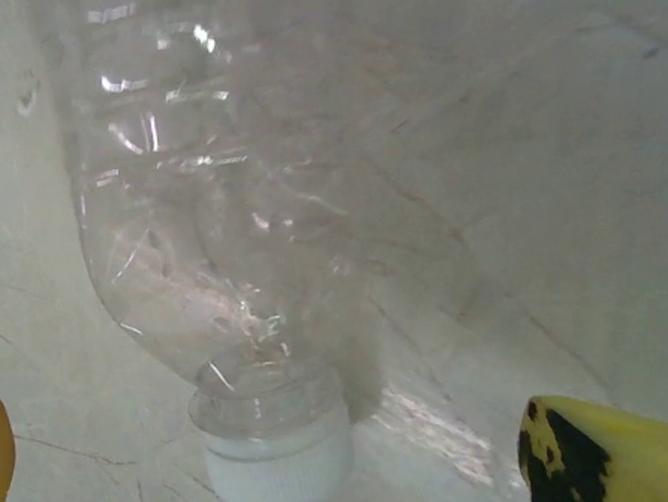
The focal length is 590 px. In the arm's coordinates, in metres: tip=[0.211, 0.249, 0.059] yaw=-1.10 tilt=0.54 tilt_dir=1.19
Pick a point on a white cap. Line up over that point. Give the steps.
White cap: pixel (277, 453)
Going straight down, the gripper lands at: (310, 377)
Gap right in the picture ≈ -0.004 m
Gap up in the picture ≈ -0.012 m
Picture right, in the arm's axes = (cos(yaw), sin(yaw)) = (cos(-1.10), sin(-1.10)) = (0.454, -0.891)
Picture up, in the arm's axes = (-sin(yaw), cos(yaw)) = (0.891, 0.454)
Move = gap right × picture right + gap up × picture up = -0.004 × (0.454, -0.891) + (-0.012) × (0.891, 0.454) = (-0.013, -0.002) m
Goal = tip + move = (0.211, 0.249) + (-0.013, -0.002) = (0.198, 0.247) m
Length of the move = √((-0.013)² + (-0.002)²) = 0.013 m
Lined up already (within 0.02 m)? 0.013 < 0.02, so yes
